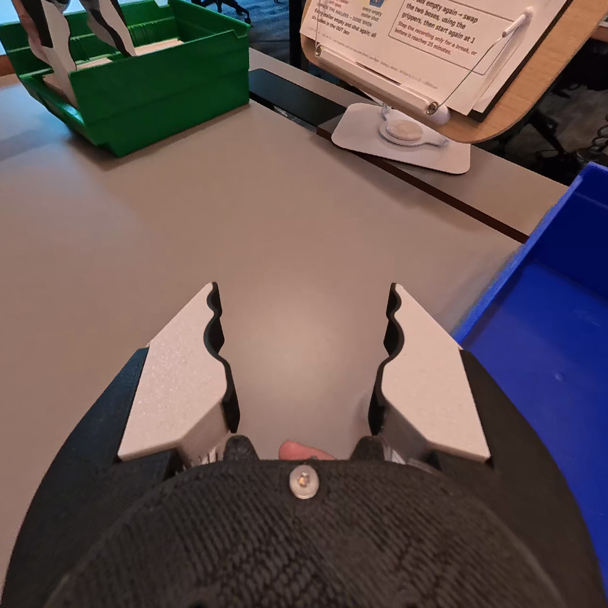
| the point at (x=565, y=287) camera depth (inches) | 11.4 |
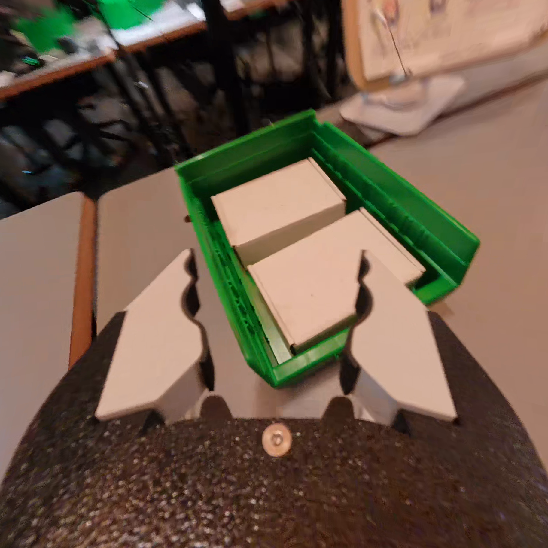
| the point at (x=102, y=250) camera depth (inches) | 16.2 |
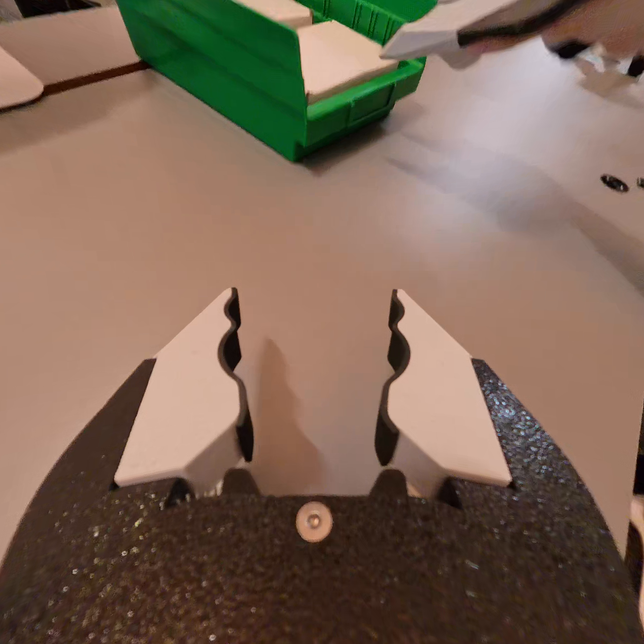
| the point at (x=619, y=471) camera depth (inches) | 7.4 |
